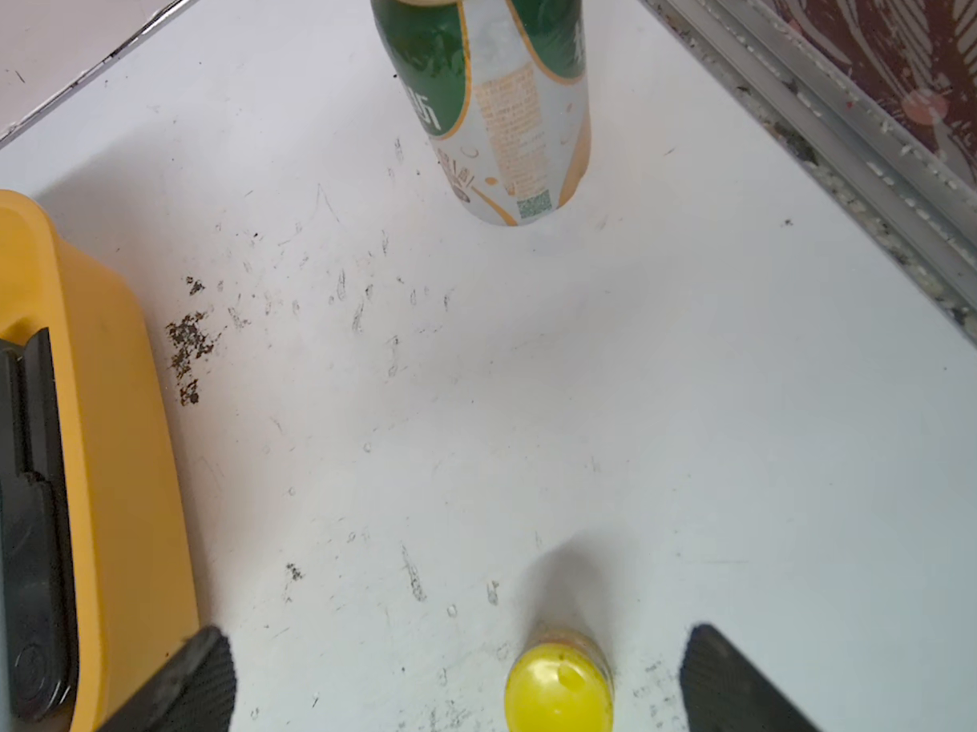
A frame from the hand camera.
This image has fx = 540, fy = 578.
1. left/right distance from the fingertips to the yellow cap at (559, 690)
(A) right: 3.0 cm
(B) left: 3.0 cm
(A) right: 3.0 cm
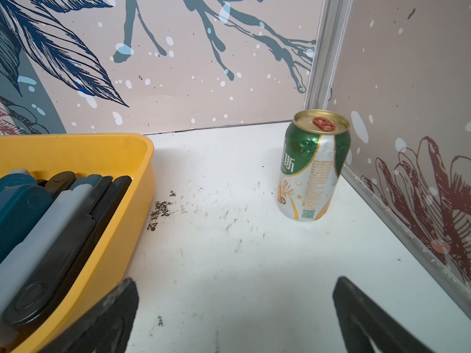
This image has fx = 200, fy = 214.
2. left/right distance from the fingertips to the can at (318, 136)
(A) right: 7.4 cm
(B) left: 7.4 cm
(A) right: 7.4 cm
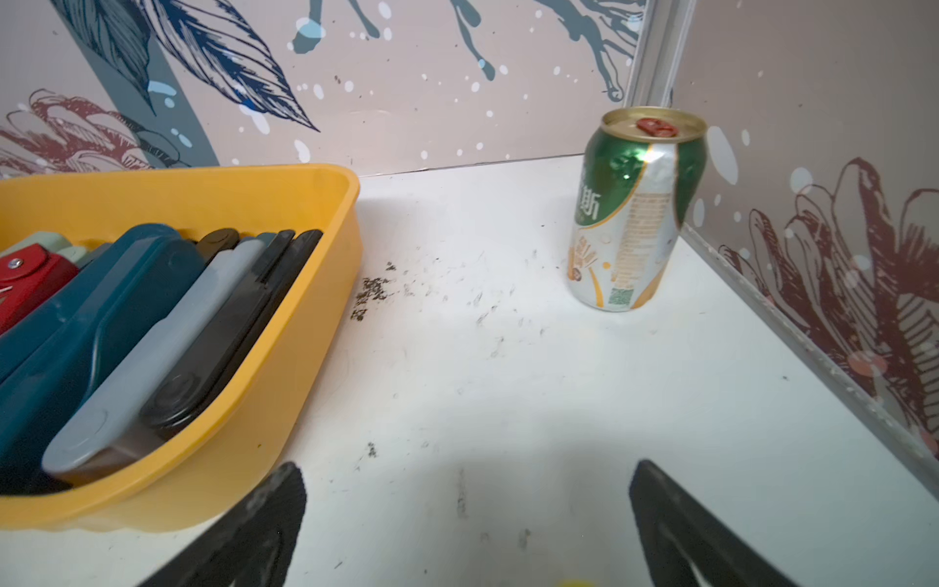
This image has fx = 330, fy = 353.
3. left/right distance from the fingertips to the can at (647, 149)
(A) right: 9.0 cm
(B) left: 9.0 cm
(A) right: 9.0 cm
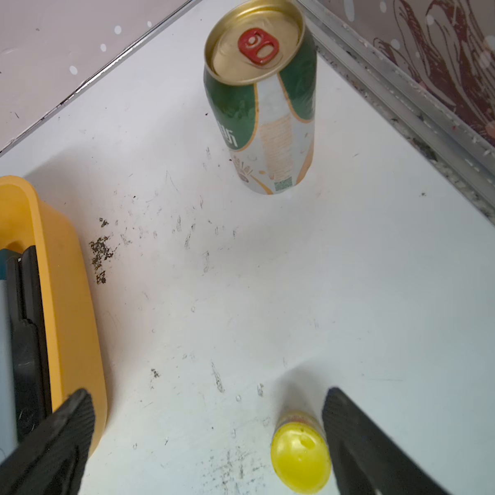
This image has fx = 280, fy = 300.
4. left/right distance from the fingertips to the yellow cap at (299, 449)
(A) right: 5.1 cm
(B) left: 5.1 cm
(A) right: 5.1 cm
